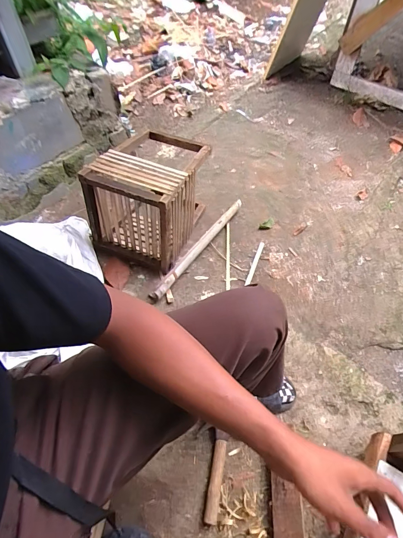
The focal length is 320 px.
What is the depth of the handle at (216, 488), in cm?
77.0
